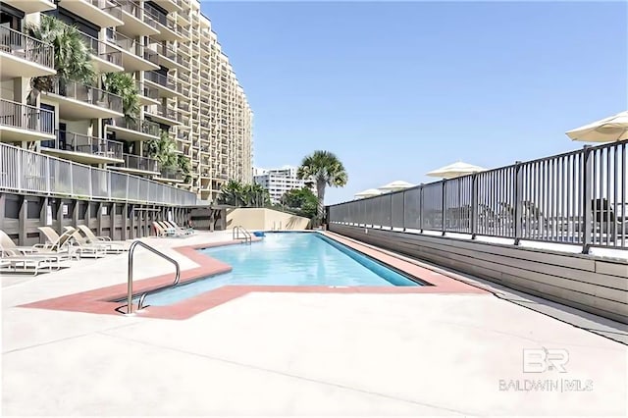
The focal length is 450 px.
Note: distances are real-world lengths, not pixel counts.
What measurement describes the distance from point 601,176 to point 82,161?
26.7 meters

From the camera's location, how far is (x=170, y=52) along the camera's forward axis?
144ft

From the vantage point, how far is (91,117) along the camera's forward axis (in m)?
26.7

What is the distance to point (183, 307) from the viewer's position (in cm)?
546

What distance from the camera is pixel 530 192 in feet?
22.4

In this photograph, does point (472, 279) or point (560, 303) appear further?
point (472, 279)

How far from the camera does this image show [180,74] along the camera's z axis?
75.4 metres

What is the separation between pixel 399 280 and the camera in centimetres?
921

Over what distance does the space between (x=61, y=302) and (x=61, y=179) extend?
9.57 meters

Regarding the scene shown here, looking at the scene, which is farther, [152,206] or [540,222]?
[152,206]

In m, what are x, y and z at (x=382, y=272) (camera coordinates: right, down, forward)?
(1.61, 1.49, 10.73)

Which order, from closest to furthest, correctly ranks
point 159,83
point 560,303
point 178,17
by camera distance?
point 560,303, point 159,83, point 178,17

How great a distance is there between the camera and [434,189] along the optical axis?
1148 centimetres

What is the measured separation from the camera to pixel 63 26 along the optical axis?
21531 millimetres

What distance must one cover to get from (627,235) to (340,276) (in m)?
6.98

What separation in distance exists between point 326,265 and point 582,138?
7399 mm

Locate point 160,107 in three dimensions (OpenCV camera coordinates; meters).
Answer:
(-14.31, -9.47, 42.41)

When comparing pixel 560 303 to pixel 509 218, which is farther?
pixel 509 218

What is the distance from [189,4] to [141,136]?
178ft

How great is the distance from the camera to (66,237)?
10703 millimetres

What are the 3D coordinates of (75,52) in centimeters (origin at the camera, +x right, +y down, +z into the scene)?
(-1131, -741, 2153)

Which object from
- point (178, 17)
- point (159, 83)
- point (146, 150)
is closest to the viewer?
point (146, 150)

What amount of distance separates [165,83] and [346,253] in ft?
105
